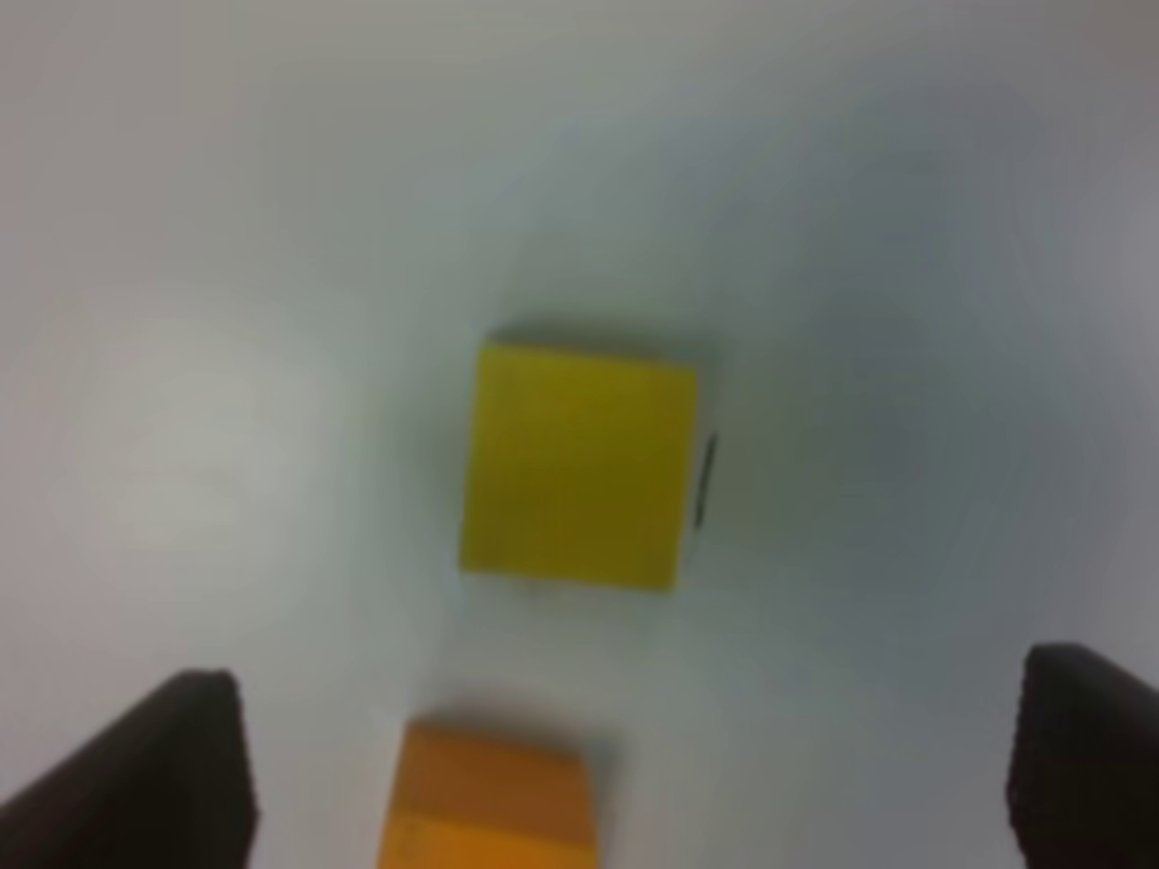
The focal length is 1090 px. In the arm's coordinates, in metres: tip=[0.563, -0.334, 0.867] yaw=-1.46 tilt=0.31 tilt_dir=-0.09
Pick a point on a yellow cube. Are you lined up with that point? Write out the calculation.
Yellow cube: pixel (580, 467)
Where the gripper would land: (574, 577)
Error right in the picture ~ 0.001 m
Error up in the picture ~ 0.020 m
Picture right, in the arm's axes = (cos(yaw), sin(yaw)) = (cos(-1.46), sin(-1.46)) = (0.111, -0.994)
Picture up, in the arm's axes = (-sin(yaw), cos(yaw)) = (0.994, 0.111)
Move = error right * picture right + error up * picture up = 0.001 * (0.111, -0.994) + 0.020 * (0.994, 0.111) = (0.020, 0.001) m
New position = tip + move = (0.563, -0.334) + (0.020, 0.001) = (0.583, -0.333) m
Distance to move = sqrt(0.020**2 + 0.001**2) = 0.02002 m
Lined up (within 0.02 m)? 0.02002 >= 0.02, so no
